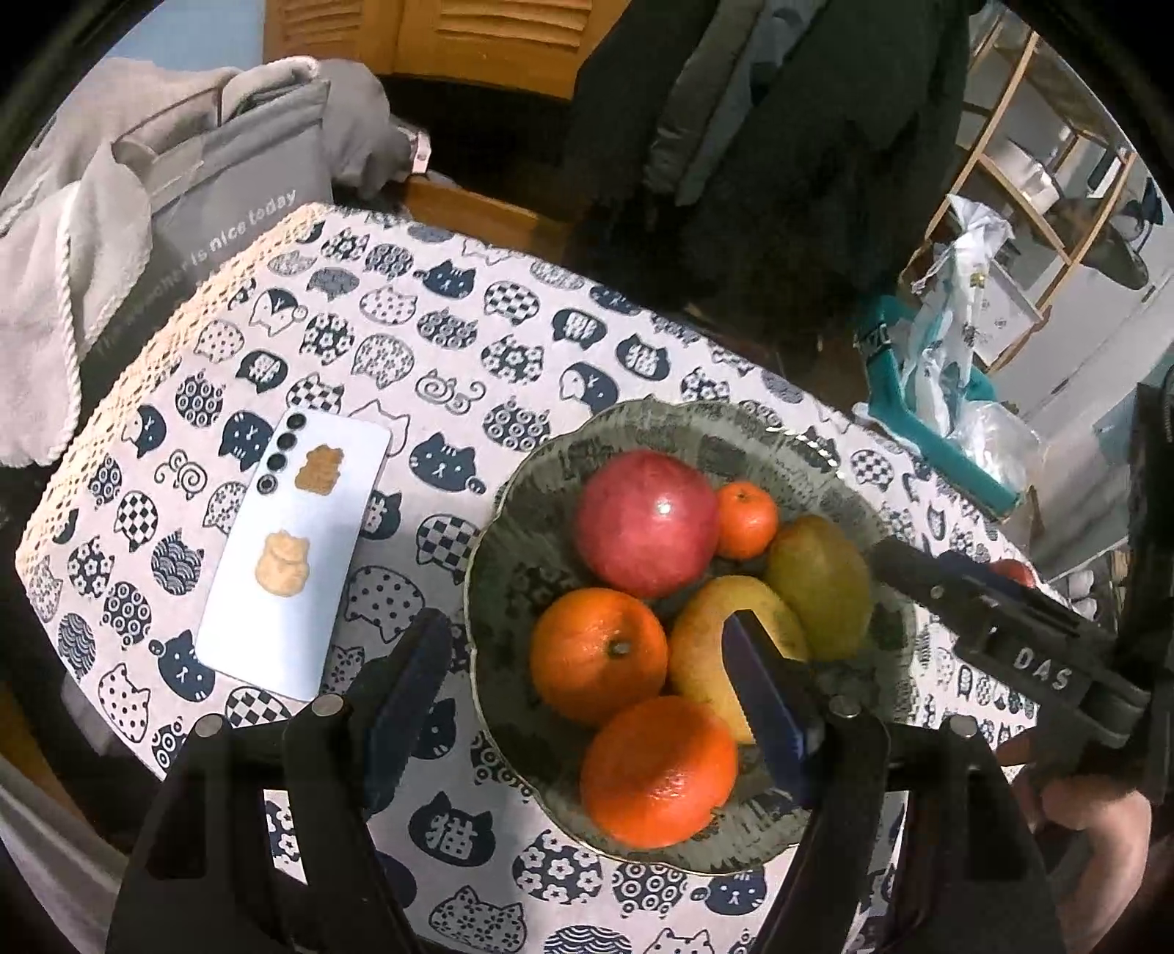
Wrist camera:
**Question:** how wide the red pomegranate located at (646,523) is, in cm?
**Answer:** 6.7 centimeters.

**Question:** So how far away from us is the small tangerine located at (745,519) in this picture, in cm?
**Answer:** 23.2 centimeters.

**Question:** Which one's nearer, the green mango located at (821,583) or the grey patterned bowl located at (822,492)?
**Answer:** The green mango.

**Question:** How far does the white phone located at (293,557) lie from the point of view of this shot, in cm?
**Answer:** 19.1 centimeters.

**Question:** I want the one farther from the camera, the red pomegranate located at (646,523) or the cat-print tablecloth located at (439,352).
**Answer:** The cat-print tablecloth.

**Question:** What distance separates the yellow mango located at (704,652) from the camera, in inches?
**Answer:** 7.1 inches.

